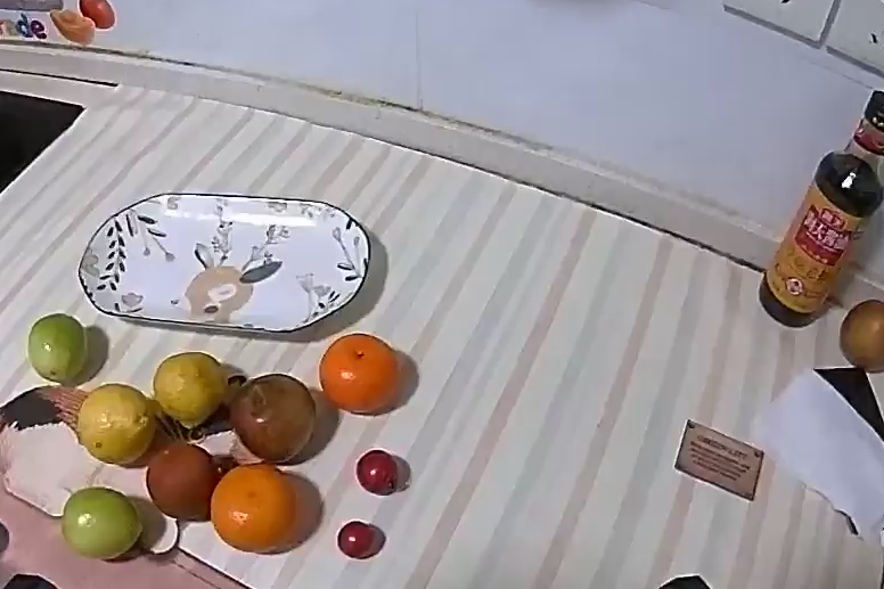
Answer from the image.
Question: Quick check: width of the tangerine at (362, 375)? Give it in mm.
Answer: 61 mm

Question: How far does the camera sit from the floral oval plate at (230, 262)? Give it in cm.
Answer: 64 cm

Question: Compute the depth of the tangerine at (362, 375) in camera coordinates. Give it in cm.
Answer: 52 cm

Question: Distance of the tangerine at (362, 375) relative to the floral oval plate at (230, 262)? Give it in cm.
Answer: 20 cm

